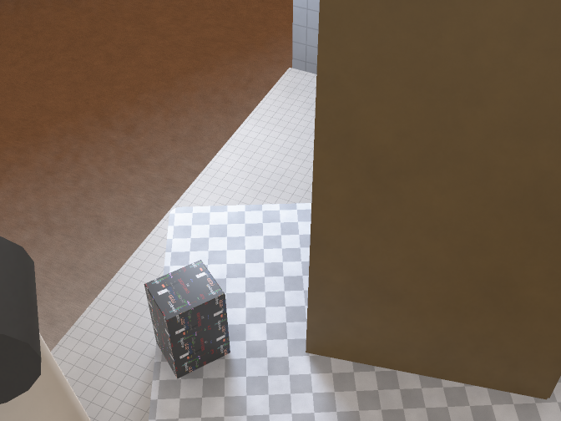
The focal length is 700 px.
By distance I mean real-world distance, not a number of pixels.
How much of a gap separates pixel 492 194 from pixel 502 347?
244 mm

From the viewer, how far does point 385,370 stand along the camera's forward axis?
914 mm

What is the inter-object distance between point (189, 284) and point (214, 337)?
83mm

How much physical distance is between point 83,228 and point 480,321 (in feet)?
5.97

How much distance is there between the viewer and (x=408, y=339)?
86.4 cm

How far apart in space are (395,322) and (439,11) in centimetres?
41.0

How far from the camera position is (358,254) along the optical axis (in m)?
0.78

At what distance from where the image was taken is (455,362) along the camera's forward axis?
0.87m

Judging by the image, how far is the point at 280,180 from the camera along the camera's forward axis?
1.18 metres

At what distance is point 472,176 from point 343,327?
0.960ft

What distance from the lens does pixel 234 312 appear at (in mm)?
983

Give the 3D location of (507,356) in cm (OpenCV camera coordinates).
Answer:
(27.3, 17.5, 84.2)

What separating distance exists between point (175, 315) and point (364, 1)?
43.2 centimetres

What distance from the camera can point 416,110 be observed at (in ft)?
2.08

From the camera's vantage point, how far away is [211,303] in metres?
0.85

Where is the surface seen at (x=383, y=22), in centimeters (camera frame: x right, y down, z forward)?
(8.6, -15.6, 58.3)

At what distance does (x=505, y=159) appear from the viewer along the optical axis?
2.124ft

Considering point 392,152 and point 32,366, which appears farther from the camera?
point 392,152

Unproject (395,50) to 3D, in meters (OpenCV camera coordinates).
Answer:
(0.098, -0.136, 0.598)
